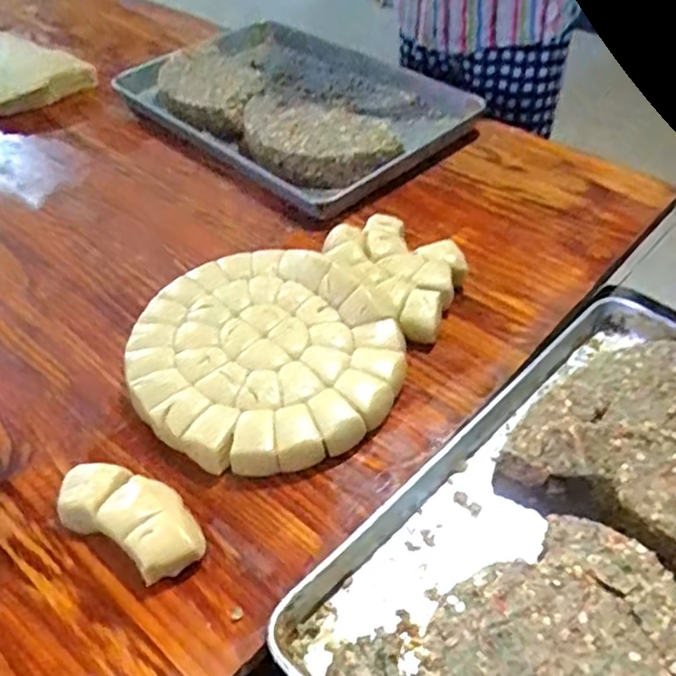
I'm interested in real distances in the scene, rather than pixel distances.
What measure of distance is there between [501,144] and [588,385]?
0.554 metres

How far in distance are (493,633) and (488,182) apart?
70.6 centimetres

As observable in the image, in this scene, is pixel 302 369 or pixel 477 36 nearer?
pixel 302 369

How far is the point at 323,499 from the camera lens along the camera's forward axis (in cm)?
67.9

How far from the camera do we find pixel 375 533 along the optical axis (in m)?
0.663

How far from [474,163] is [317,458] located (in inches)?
24.32

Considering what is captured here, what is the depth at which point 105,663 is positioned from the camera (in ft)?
1.882

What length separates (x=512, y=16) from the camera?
1.204m

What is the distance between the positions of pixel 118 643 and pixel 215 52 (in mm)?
1157

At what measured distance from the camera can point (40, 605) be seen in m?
0.615

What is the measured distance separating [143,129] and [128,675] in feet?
2.937

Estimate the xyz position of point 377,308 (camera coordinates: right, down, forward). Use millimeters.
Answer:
(47, -35, 802)

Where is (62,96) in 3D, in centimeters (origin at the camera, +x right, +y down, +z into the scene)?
(-57.8, -50.8, 140.3)

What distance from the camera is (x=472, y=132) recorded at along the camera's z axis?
113.5 centimetres

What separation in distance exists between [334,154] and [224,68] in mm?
482

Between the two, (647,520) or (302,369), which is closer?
(647,520)

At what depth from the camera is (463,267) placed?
2.860ft

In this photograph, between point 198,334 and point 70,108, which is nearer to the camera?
point 198,334

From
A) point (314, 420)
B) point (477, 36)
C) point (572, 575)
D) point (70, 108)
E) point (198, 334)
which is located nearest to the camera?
point (572, 575)

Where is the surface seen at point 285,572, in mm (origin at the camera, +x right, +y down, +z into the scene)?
(-49, 219, 624)

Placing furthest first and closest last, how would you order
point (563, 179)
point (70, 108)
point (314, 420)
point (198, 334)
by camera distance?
point (70, 108) → point (563, 179) → point (198, 334) → point (314, 420)

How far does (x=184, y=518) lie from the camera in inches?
25.38

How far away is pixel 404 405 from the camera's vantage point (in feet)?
2.522
